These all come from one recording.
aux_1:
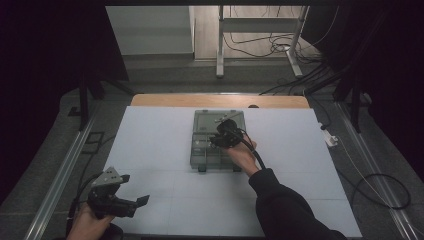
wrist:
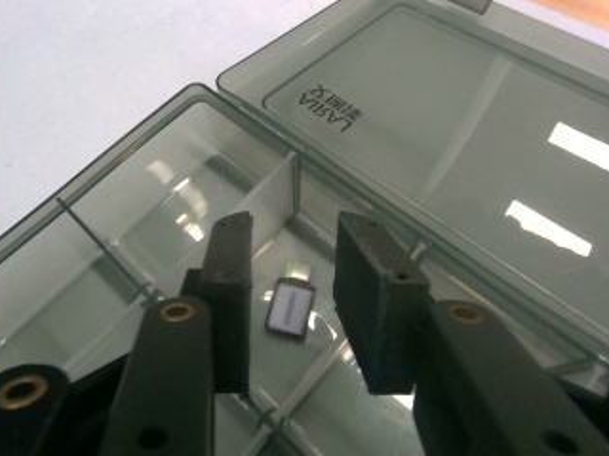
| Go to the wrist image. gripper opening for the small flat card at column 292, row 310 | 0.6 inches |
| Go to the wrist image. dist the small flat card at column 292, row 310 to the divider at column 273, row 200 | 1.5 inches |
